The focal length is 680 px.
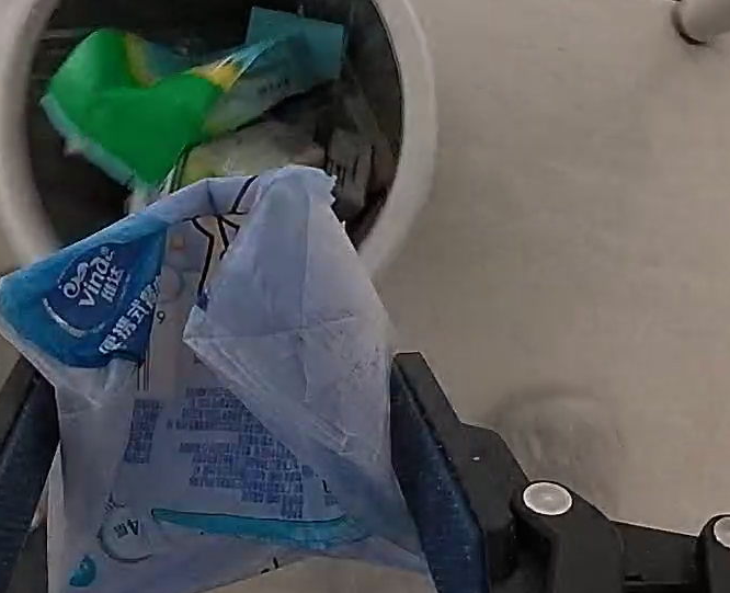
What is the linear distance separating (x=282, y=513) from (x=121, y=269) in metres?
0.05

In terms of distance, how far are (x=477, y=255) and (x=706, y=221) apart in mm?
199

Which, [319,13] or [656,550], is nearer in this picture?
[656,550]

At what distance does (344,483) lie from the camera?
0.331 ft

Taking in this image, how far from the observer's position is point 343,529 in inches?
4.10

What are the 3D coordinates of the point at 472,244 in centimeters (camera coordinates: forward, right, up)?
(55.3, 8.9, 4.0)

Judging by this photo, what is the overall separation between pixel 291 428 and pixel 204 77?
0.25 m

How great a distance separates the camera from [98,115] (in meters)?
0.29

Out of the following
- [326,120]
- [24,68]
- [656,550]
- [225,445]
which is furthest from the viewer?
[326,120]

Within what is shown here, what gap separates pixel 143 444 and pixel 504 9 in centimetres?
50.5

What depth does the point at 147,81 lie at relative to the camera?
30.7cm

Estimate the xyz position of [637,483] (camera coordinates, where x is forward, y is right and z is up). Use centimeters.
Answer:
(55.9, 24.7, -17.1)

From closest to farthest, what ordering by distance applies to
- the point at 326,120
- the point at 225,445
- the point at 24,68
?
the point at 225,445 → the point at 24,68 → the point at 326,120

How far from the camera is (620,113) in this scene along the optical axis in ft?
1.68

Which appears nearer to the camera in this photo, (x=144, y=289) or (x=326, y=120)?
(x=144, y=289)

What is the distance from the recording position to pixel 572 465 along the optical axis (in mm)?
559

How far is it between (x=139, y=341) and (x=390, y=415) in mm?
42

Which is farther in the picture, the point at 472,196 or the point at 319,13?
the point at 472,196

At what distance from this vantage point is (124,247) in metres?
0.11

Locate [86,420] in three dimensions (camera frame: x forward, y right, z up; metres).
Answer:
(0.102, -0.044, -0.021)

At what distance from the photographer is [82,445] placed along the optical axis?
102mm

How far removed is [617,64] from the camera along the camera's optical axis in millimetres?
505

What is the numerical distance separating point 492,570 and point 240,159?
0.29m
